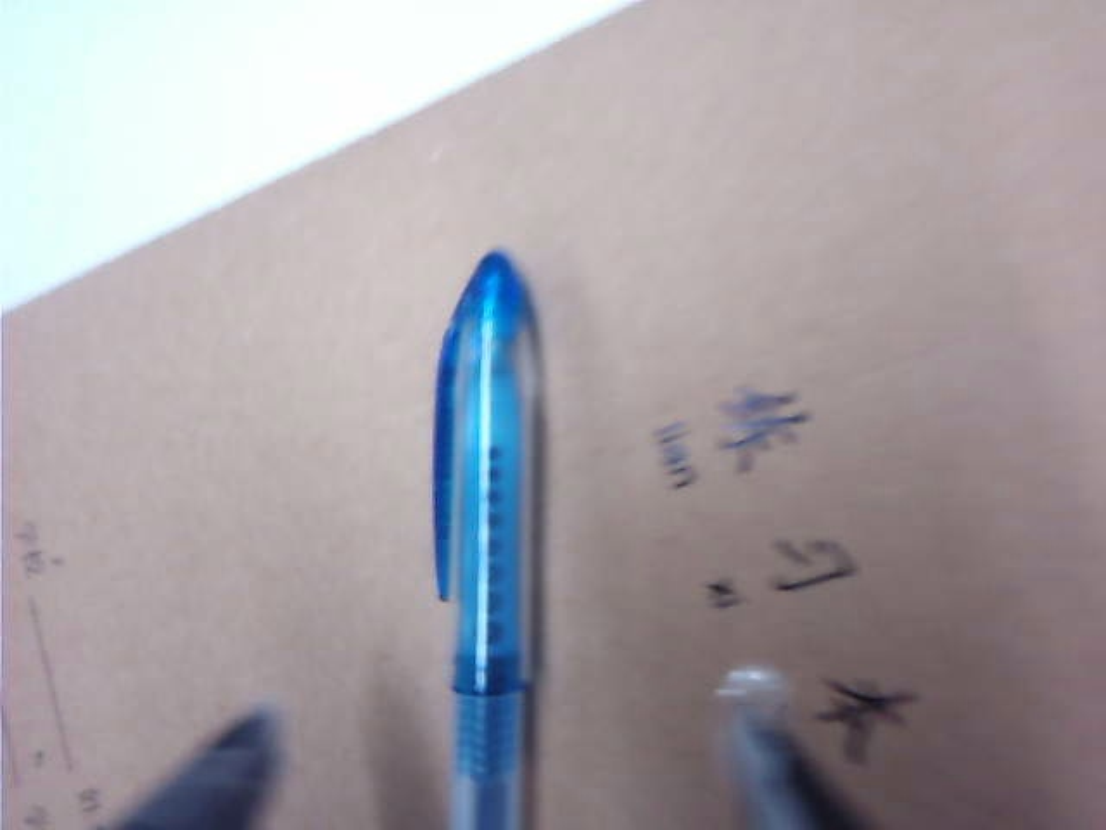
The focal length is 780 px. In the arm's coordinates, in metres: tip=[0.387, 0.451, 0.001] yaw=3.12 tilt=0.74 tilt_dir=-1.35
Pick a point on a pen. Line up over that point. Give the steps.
Pen: at (486, 436)
Spot straight below the gripper: (549, 677)
Gap right in the image ~ -0.008 m
Gap up in the image ~ 0.037 m
Image right, in the arm's axes = (cos(yaw), sin(yaw)) = (cos(3.12), sin(3.12)) = (-1.000, 0.022)
Image up, in the arm's axes = (-sin(yaw), cos(yaw)) = (-0.022, -1.000)
Move = gap right * image right + gap up * image up = -0.008 * (-1.000, 0.022) + 0.037 * (-0.022, -1.000) = (0.007, -0.037) m
Goal = tip + move = (0.387, 0.451) + (0.007, -0.037) = (0.394, 0.414) m
Length of the move = sqrt(0.007**2 + (-0.037)**2) = 0.038 m
Lined up already (within 0.02 m)? 0.038 >= 0.02, so no
